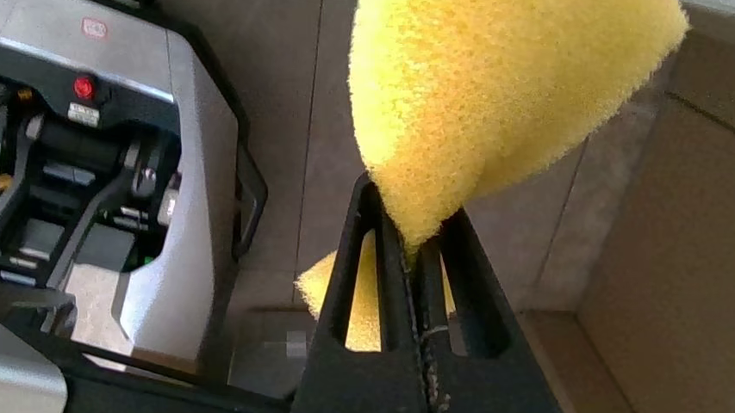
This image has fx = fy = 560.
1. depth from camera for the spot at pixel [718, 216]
The depth of the spot at pixel [718, 216] is 932 millimeters.
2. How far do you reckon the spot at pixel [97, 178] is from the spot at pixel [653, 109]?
Measured point to point, the spot at pixel [97, 178] and the spot at pixel [653, 109] are 1019 millimeters apart.
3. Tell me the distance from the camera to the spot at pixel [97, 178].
The estimated depth of the spot at pixel [97, 178] from the camera is 866 millimeters.
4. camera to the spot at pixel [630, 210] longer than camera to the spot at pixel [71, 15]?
Yes
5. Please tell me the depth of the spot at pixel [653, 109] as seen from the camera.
From the look of it, the spot at pixel [653, 109] is 1091 millimeters from the camera.
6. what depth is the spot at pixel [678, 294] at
The depth of the spot at pixel [678, 294] is 1007 millimeters.
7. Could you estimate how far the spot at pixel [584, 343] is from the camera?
Along the camera's viewing axis, the spot at pixel [584, 343] is 1253 millimeters out.
